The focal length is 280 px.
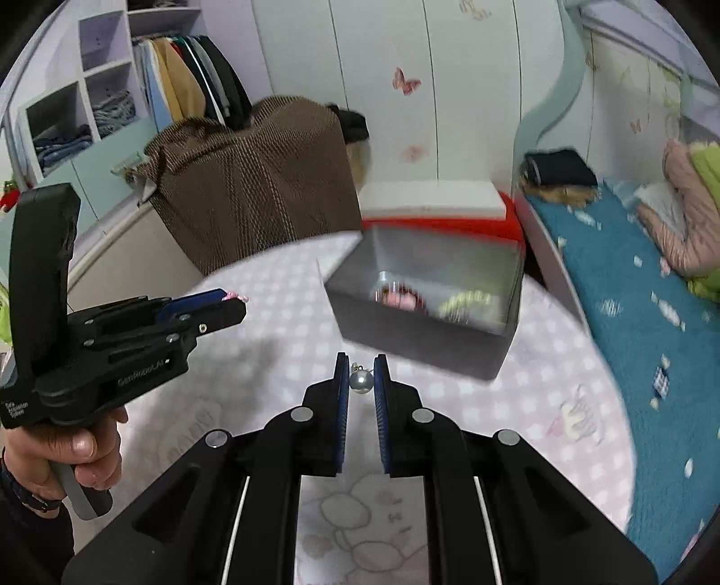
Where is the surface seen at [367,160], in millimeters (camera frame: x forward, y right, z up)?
(1252, 41, 649)

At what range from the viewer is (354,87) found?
99.6 cm

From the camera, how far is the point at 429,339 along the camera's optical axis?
191 millimetres

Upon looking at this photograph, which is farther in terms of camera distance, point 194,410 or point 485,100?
point 485,100

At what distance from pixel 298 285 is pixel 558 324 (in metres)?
0.288

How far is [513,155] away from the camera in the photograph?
1.043 m

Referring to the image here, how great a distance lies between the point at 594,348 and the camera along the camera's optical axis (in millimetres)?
187

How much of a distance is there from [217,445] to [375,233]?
0.761 feet

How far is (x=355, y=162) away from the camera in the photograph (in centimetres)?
120.8

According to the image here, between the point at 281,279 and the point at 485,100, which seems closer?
the point at 281,279

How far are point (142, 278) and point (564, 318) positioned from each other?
3.280 feet

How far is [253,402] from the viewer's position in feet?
0.720

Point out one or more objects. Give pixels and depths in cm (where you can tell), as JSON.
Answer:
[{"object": "blue sheet", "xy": [630, 288]}, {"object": "grey metal box", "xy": [423, 333], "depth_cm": 18.9}, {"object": "grey pearl earring", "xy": [360, 380], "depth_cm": 12.1}]

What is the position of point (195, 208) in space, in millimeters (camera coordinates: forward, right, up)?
(703, -495, 255)

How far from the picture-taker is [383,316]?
197 millimetres

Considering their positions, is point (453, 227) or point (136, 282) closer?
point (136, 282)

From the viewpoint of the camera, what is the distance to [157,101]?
60.8 centimetres

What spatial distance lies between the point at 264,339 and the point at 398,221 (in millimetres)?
922
